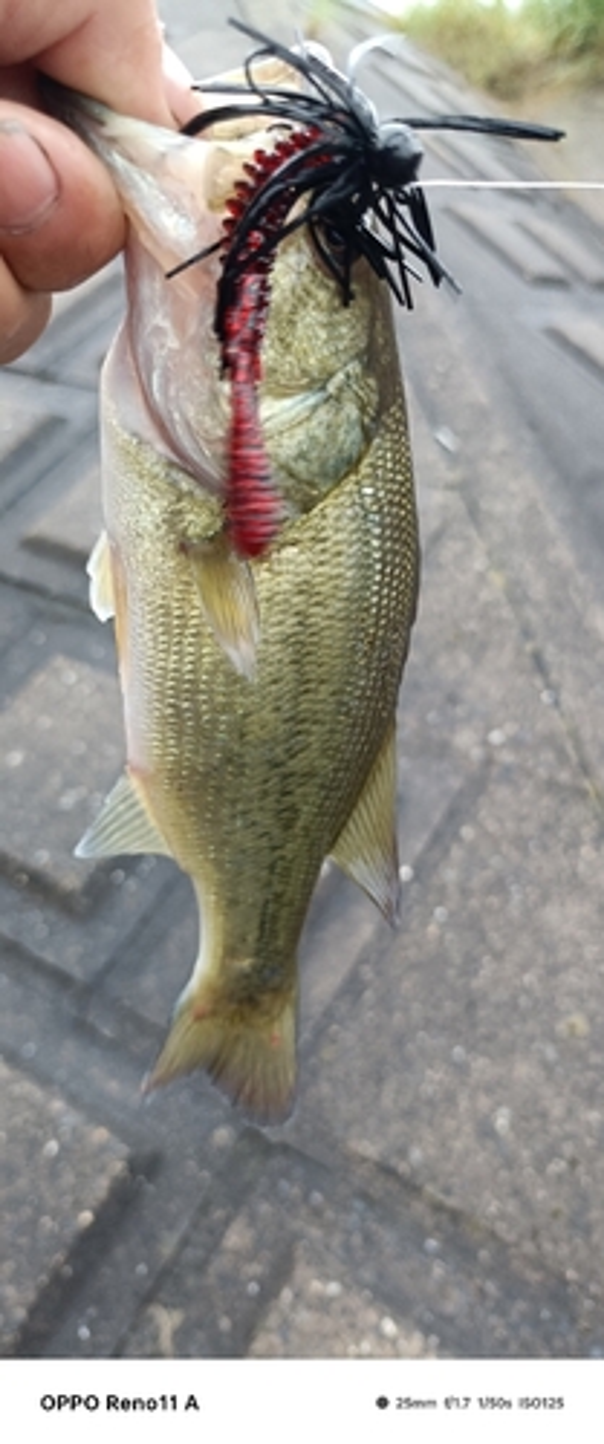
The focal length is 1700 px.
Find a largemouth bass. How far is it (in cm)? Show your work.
Position in the image: (258, 527)
Opposite edges: (249, 1107), (267, 41)
Size in the image = sqrt((267 - 249)**2 + (1107 - 41)**2) = 1066 px
Physical size ~ 23.9 cm
Depth = focal length * physical size / size in the image = 1700 * 23.9 / 1066 = 38.1 cm
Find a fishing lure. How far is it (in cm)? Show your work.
Position in the image: (339, 218)
Opposite edges: (235, 547), (356, 85)
Size in the image = sqrt((356 - 235)**2 + (547 - 85)**2) = 478 px
Physical size ~ 9.3 cm
Depth = focal length * physical size / size in the image = 1700 * 9.3 / 478 = 33.1 cm
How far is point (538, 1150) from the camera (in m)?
0.50
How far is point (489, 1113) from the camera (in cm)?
50.7
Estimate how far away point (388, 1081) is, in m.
0.51
